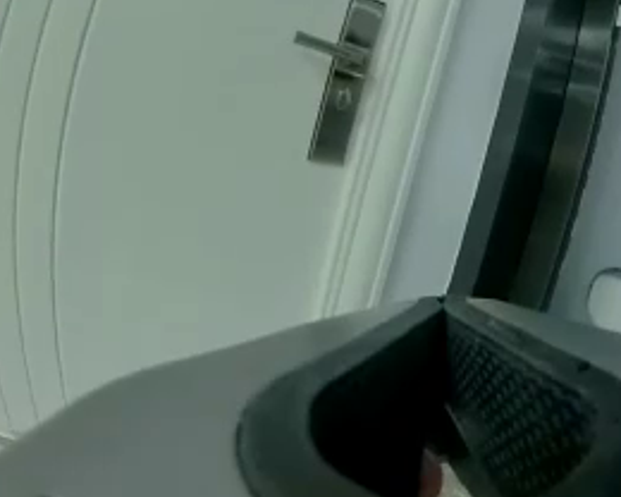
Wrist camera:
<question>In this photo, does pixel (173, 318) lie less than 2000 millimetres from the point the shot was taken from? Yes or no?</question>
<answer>yes</answer>
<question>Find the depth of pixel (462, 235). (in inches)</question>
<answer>approx. 31.7 inches</answer>
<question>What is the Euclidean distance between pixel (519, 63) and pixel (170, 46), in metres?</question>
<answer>approx. 0.730 metres</answer>
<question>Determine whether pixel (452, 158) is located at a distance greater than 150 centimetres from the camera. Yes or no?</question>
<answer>no</answer>
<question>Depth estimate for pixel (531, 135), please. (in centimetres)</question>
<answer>approx. 66.3 centimetres</answer>
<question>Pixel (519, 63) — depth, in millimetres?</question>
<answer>approx. 639 millimetres</answer>
